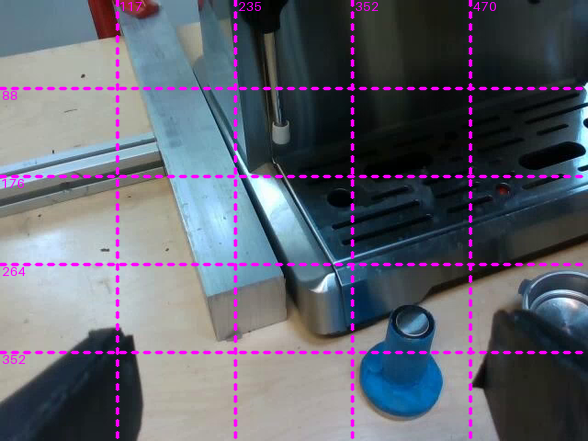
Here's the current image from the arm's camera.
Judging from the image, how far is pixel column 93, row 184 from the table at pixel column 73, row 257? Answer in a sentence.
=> The distance of pixel column 93, row 184 from the table at pixel column 73, row 257 is about 2.8 inches.
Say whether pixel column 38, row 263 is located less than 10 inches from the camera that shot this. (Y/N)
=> N
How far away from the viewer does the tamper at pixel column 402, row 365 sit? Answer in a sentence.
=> From where the picture was taken, the tamper at pixel column 402, row 365 is about 12.5 inches away.
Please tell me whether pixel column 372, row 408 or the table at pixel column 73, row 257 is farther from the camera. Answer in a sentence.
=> Ranking pixel column 372, row 408 and the table at pixel column 73, row 257 by depth, the farther comes out as the table at pixel column 73, row 257.
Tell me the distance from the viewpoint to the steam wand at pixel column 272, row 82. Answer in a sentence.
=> From the lens, the steam wand at pixel column 272, row 82 is about 14.7 inches away.
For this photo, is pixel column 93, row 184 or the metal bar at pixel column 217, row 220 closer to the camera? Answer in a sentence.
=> Comparing how far pixel column 93, row 184 and the metal bar at pixel column 217, row 220 are from the camera, the nearer is the metal bar at pixel column 217, row 220.
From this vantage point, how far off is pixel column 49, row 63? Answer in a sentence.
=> From where the picture was taken, pixel column 49, row 63 is about 24.2 inches away.
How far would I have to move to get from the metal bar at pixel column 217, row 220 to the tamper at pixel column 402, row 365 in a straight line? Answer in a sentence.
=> The metal bar at pixel column 217, row 220 and the tamper at pixel column 402, row 365 are 6.3 inches apart.
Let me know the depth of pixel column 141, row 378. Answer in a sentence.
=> From the lens, pixel column 141, row 378 is about 14.2 inches away.
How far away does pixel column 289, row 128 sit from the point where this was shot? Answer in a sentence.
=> The photo places pixel column 289, row 128 at a depth of 16.1 inches.
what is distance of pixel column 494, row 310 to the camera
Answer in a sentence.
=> The z-distance from the camera to pixel column 494, row 310 is 15.4 inches.
